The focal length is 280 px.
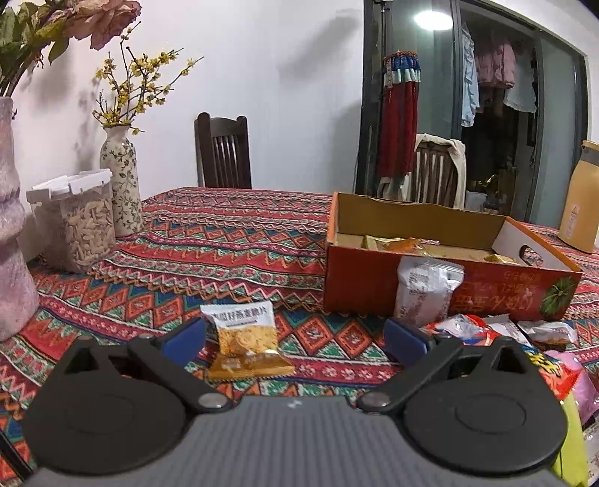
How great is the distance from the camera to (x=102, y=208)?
328mm

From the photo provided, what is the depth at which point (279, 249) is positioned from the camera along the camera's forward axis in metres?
0.393

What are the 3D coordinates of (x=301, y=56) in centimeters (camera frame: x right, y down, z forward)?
(4.4, -133.6, 160.3)

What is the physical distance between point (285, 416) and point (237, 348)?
0.487 feet

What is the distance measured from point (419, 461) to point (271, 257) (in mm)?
337

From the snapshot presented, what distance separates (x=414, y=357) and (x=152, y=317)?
23.5 centimetres

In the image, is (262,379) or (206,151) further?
(206,151)

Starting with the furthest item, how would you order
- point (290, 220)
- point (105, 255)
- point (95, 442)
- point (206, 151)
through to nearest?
point (206, 151)
point (290, 220)
point (105, 255)
point (95, 442)

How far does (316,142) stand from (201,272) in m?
1.720

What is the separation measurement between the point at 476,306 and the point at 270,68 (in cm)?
170.2

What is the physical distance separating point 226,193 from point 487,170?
369.1 cm

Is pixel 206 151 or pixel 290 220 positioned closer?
pixel 290 220

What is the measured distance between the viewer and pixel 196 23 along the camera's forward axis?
0.630 meters

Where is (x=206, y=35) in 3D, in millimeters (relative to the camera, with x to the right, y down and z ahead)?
(-302, -726, 709)

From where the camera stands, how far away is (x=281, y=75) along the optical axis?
1665mm

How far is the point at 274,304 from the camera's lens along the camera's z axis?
0.278 m

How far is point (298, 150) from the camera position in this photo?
6.118ft

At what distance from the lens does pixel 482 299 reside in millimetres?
232

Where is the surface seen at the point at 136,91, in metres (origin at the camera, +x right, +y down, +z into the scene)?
(-0.286, -0.286, 0.385)

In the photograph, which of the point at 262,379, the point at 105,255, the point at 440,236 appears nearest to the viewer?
the point at 262,379

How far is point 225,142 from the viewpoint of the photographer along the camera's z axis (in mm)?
1005

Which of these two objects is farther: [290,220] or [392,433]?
[290,220]

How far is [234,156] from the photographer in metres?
1.082
